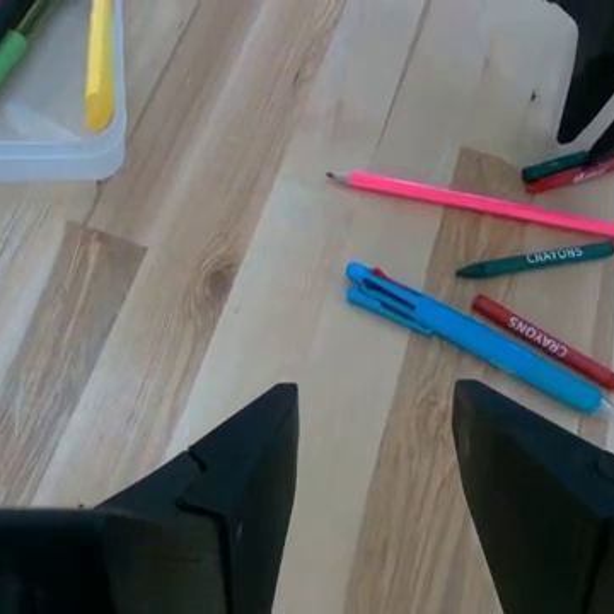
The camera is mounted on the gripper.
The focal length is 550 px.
If someone said the camera shows the red crayon on the gripper's right, would you agree or disagree?
agree
In which direction, left or right, would the red crayon travel across the frame if it were brought toward the middle?
left
